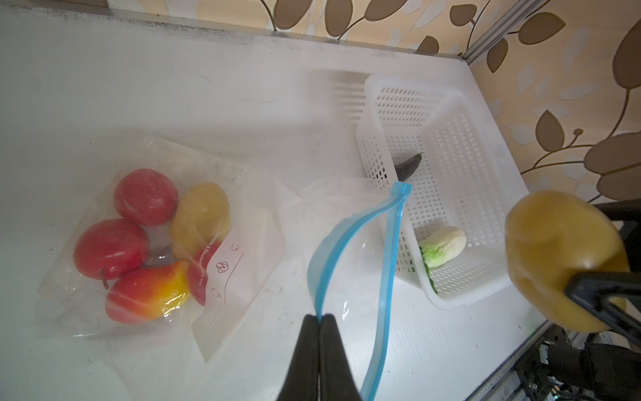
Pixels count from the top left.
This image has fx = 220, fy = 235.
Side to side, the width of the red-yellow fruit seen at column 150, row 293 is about 0.050 m.
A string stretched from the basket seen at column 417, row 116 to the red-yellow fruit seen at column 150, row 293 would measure 0.518 m.
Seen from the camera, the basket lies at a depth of 0.471 m.
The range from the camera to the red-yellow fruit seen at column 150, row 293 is 0.229 m.
